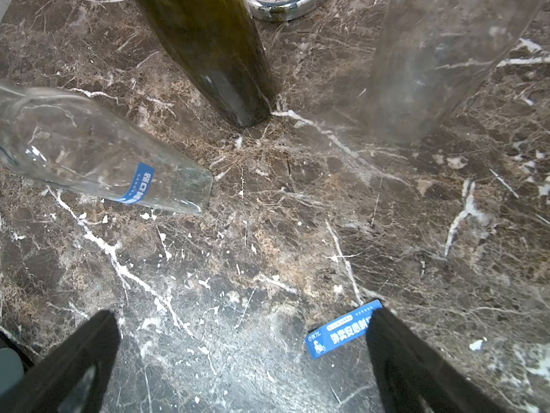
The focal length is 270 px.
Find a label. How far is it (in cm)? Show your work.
Position in the image: (138, 181)
Opposite edges: (125, 203), (150, 166)
Size in the image = sqrt((150 - 125)**2 + (203 - 166)**2) = 45 px
Physical size ~ 3.4 cm
Distance = focal length * physical size / size in the image = 270 * 3.4 / 45 = 20.4 cm
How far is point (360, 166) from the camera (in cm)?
28.5
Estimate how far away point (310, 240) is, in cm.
28.3
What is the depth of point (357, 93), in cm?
30.3
